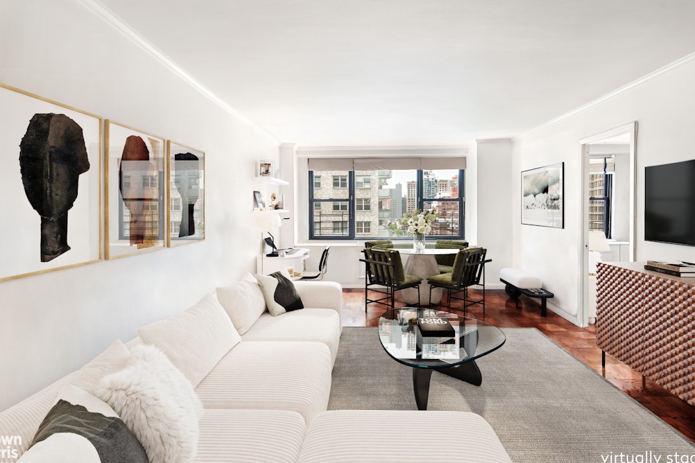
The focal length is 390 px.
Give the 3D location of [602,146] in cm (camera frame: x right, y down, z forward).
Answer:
(413, -138, 617)

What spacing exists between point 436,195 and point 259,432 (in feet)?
20.3

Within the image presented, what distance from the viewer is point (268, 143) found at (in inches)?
240

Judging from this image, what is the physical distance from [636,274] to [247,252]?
13.3 ft

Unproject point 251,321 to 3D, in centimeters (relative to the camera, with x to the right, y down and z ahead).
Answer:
(-78, 73, 317)

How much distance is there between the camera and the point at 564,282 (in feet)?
16.3

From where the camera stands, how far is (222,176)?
416 centimetres

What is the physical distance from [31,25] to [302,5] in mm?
1277

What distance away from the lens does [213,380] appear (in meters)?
2.28

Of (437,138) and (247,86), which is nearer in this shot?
(247,86)

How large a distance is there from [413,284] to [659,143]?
3137 millimetres

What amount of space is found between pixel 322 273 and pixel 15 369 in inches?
174

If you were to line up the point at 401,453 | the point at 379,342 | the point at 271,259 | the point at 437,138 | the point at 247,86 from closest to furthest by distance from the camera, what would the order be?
the point at 401,453, the point at 247,86, the point at 379,342, the point at 271,259, the point at 437,138

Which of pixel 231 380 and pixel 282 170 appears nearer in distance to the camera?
pixel 231 380

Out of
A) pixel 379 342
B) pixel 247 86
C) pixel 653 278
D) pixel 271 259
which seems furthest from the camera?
pixel 271 259

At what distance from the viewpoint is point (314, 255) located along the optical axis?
7.07 m

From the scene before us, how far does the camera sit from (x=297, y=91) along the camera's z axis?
3715 millimetres

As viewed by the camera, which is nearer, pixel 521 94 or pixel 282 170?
pixel 521 94

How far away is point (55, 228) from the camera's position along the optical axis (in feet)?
6.17

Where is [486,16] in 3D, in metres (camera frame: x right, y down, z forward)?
(0.83, -1.28, 2.27)

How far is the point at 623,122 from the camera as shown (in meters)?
3.73

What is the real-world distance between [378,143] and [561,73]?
372 cm

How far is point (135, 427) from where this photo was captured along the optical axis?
1.42m
